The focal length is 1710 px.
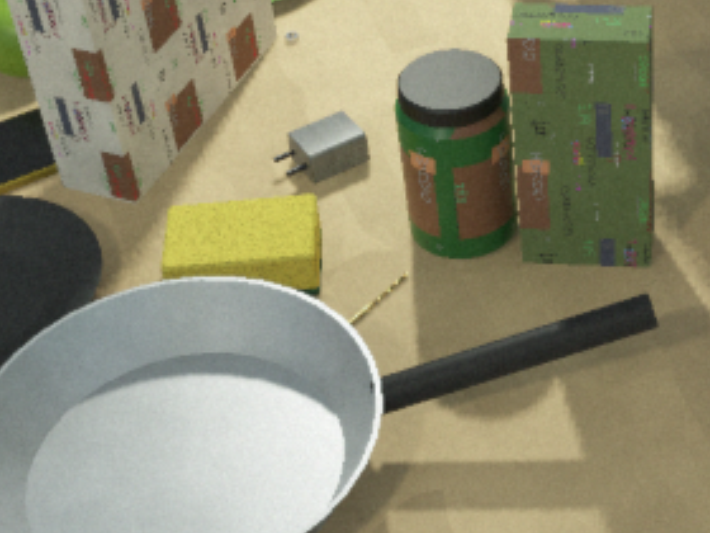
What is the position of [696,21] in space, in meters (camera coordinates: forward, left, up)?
(1.317, -0.267, 0.192)

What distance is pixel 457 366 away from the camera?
100.6 cm

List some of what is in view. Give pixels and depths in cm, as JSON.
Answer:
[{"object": "sponge", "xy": [247, 242], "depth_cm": 113.2}]

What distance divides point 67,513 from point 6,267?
0.228 meters

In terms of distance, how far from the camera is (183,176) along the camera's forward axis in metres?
1.248

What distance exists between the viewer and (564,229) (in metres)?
1.111

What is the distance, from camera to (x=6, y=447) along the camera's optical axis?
3.433 feet

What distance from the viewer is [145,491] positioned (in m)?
1.031

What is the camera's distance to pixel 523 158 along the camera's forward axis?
1.076 m

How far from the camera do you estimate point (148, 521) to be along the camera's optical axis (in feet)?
3.328

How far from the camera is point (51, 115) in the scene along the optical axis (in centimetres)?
120.4

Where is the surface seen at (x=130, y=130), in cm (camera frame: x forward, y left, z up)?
(120.0, 15.2, 9.3)
